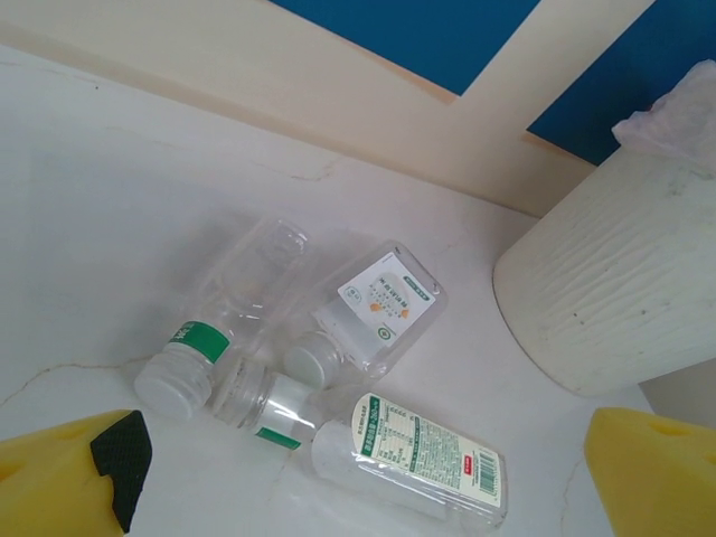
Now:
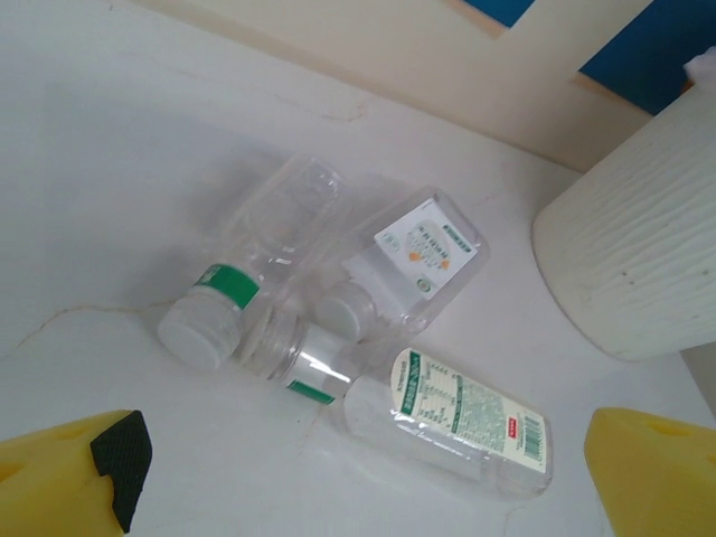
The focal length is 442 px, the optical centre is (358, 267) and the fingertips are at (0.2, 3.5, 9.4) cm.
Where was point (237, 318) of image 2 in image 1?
[209, 371]
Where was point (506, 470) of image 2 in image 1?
[464, 506]
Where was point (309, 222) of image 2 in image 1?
[276, 279]
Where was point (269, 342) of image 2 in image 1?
[238, 393]
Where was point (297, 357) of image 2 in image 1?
[264, 405]
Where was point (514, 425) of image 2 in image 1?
[469, 462]
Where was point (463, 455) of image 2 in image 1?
[423, 494]
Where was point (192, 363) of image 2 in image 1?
[167, 414]
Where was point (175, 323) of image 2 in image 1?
[150, 378]
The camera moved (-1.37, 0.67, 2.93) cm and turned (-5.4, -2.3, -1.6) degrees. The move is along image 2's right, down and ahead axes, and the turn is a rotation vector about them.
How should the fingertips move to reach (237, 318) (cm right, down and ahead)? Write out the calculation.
In image 1: (209, 371)
Lens distortion: small
With the camera's turn undone = (209, 371) rotated by (5.4, 2.3, 1.6) degrees = (229, 323)
Parallax in x = 229 - 237 = -8 px, too small to triangulate
Estimated depth ~ 23.6 cm
Right of the camera = (x - centre x) * depth / focal length = (237 - 358) * 23.6 / 442 = -6.5 cm
Down from the camera = (y - centre y) * depth / focal length = (318 - 267) * 23.6 / 442 = 2.7 cm
Offset = (right, down, depth) - fingertips = (-6.5, 2.7, 23.6) - (0.2, 3.5, 9.4) = (-6.7, -0.8, 14.2) cm
Is that point where the fingertips would close? no
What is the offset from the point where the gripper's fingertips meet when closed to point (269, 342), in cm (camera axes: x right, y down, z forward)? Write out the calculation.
In image 1: (238, 393)
Lens distortion: small
With the camera's turn undone = (238, 393) rotated by (5.4, 2.3, 1.6) degrees = (256, 345)
Parallax in x = 256 - 269 = -13 px
Pixels from centre = 256 - 358 = -102 px
Depth = (focal length * move right - pixels from centre * move ahead) / parallax = (442 * (-1.37) - (-102) * 2.93) / (-13) = (-605.54 - (-298.86)) / (-13) = -306.68 / (-13) = 23.6 cm
Right of the camera = (x - centre x) * depth / focal length = (269 - 358) * 23.6 / 442 = -4.8 cm
Down from the camera = (y - centre y) * depth / focal length = (342 - 267) * 23.6 / 442 = 4.0 cm
Offset = (right, down, depth) - fingertips = (-4.8, 4.0, 23.6) - (0.2, 3.5, 9.4) = (-5.0, 0.5, 14.2) cm
Is that point where the fingertips would close? no
